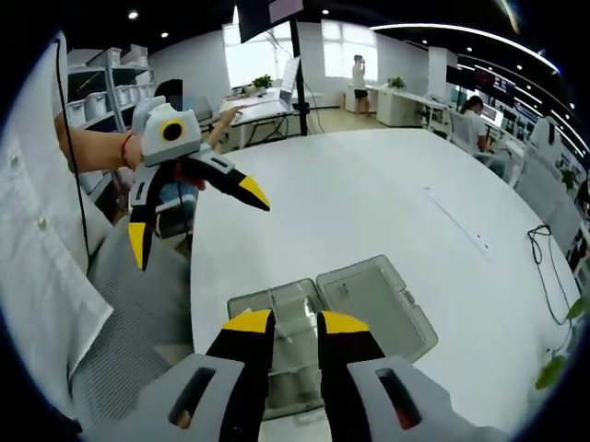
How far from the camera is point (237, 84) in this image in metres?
3.544

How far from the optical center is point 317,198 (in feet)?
1.428

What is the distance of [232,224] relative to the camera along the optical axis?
0.398 m

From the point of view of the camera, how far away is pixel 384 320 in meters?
0.209

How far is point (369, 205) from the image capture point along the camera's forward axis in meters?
0.404

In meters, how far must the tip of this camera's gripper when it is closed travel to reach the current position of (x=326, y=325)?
0.040

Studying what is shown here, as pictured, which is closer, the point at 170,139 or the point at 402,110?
the point at 170,139

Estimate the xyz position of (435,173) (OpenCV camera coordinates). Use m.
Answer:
(0.454, -0.168, 0.497)

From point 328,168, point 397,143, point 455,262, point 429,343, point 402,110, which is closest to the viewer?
point 429,343

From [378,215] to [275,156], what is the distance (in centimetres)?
39.9

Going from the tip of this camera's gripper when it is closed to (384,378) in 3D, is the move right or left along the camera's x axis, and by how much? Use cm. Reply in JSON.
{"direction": "right", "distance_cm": 2.9}

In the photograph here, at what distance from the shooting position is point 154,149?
16.5 centimetres

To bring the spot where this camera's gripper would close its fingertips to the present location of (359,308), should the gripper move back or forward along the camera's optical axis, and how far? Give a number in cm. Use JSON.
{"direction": "forward", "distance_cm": 9.9}

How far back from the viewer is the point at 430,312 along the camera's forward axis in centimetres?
22.1

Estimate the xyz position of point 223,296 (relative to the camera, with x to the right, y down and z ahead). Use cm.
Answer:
(-11.3, 11.3, 27.8)

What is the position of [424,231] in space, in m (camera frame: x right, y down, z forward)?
(0.264, 0.013, 0.337)

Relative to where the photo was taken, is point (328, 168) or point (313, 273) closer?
point (313, 273)

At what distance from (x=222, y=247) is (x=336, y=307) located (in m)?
0.237

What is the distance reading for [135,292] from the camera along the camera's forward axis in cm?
20.2

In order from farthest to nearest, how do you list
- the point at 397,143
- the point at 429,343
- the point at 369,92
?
the point at 369,92 > the point at 397,143 > the point at 429,343

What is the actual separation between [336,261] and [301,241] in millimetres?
75

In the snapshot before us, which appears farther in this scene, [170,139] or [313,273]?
[313,273]

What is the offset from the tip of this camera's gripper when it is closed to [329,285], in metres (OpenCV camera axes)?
(0.042, 0.019, 0.123)

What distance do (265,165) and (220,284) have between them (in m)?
0.403

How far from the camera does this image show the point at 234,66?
3244 mm

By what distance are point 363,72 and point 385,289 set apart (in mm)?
4620

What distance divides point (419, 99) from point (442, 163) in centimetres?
313.5
